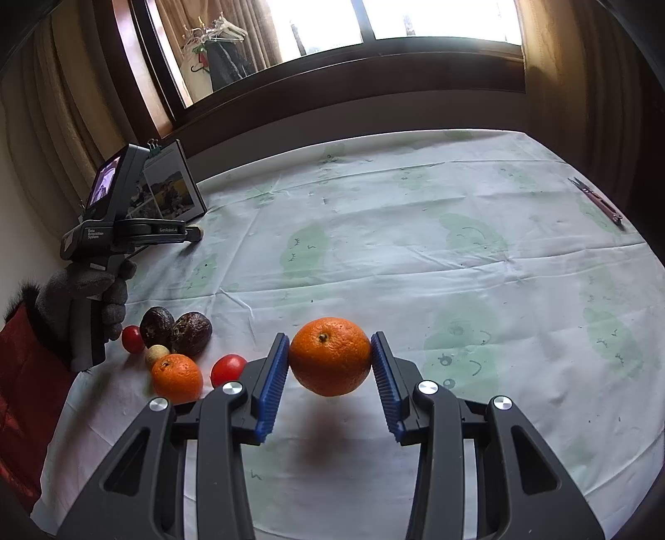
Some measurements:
Looking at this photo, what's the depth of the spot at x=377, y=351?
103 mm.
Work out how far the spot at x=377, y=351 is from the spot at x=461, y=348.
64 mm.
How far does the camera sit from the spot at x=400, y=353?
141 mm.
distance the spot at x=400, y=353 and the spot at x=390, y=273
65 mm.
